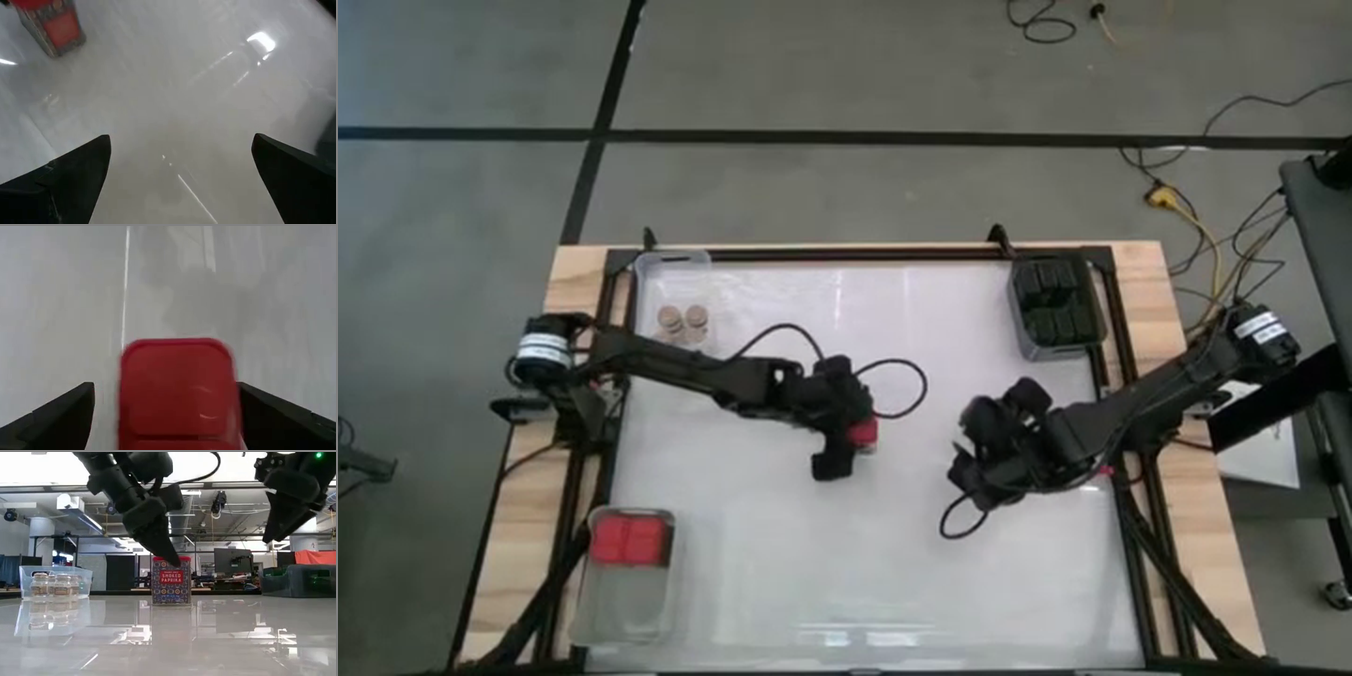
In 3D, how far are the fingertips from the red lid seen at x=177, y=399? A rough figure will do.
2 cm
